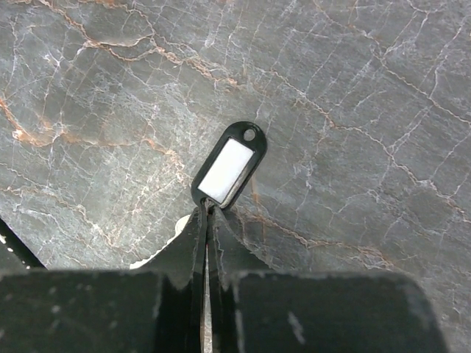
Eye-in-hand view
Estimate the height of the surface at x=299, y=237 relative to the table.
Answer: Its height is 0.0 centimeters.
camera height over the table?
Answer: It's 15.6 centimeters up.
